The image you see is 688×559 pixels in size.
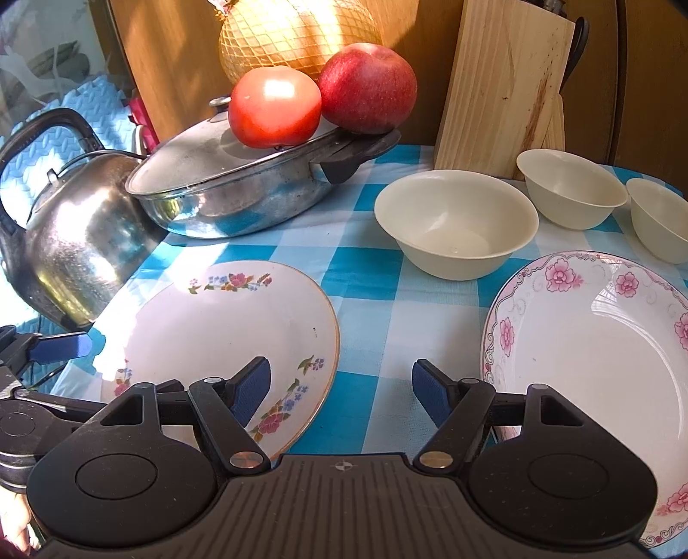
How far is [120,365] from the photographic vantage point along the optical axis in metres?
0.187

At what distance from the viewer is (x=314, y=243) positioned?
0.270m

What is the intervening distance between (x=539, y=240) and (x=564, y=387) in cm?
13.9

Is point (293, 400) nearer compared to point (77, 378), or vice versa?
point (293, 400)

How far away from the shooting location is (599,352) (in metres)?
0.147

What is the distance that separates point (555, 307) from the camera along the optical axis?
6.50 inches

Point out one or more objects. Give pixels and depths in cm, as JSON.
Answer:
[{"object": "wooden knife block", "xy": [503, 86], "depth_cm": 23.7}, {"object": "pink-flowered plate", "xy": [602, 348], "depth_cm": 14.7}, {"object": "netted pomelo", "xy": [297, 38], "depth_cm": 20.3}, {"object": "apple", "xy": [368, 87], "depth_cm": 20.1}, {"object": "steel kettle", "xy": [81, 240], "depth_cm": 26.5}, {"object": "lidded steel pan", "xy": [241, 184], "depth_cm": 22.6}]

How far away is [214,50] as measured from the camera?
13.68 inches

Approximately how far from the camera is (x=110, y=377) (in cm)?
17.8

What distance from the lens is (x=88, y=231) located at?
269mm

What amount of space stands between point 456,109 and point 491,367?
26.4 centimetres

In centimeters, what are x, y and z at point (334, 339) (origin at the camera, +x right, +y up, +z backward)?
(-0.4, -2.7, -17.6)

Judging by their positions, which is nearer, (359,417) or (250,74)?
(359,417)

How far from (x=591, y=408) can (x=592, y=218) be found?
0.541 ft

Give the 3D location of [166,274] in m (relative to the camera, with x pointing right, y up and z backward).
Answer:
(-0.169, 0.015, -0.275)

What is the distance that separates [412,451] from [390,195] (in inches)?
6.78

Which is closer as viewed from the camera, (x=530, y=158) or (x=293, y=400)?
(x=293, y=400)

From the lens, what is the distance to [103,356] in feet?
0.699
